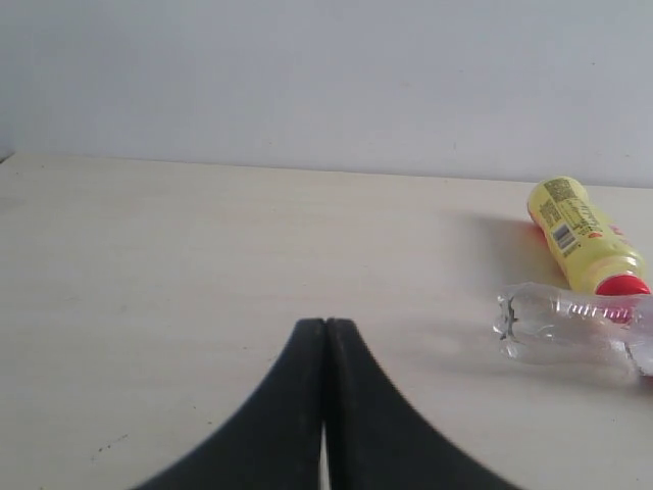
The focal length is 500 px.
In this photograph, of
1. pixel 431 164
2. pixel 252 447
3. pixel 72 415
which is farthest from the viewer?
pixel 431 164

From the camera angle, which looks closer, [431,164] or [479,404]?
[479,404]

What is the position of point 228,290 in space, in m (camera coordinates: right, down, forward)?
(-0.087, 0.061, 0.452)

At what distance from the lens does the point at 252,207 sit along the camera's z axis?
1.933 feet

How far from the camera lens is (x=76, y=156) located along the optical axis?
0.681 m

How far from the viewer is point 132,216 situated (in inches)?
21.73

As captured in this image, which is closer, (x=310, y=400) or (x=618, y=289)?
(x=310, y=400)

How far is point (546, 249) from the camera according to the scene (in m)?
0.551

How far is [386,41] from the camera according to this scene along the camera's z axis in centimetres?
61.2

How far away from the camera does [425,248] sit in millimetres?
537

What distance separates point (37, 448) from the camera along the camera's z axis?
12.11 inches

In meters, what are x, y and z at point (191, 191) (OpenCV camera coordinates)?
(-0.163, -0.038, 0.615)

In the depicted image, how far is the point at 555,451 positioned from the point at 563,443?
0.010m

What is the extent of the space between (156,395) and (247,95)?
16.06 inches

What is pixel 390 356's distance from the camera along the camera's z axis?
0.393m

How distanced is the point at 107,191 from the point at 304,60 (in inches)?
11.20

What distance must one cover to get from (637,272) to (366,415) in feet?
1.453

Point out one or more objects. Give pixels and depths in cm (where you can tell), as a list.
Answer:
- yellow bottle (581, 233): 48.6 cm
- clear bottle (566, 327)
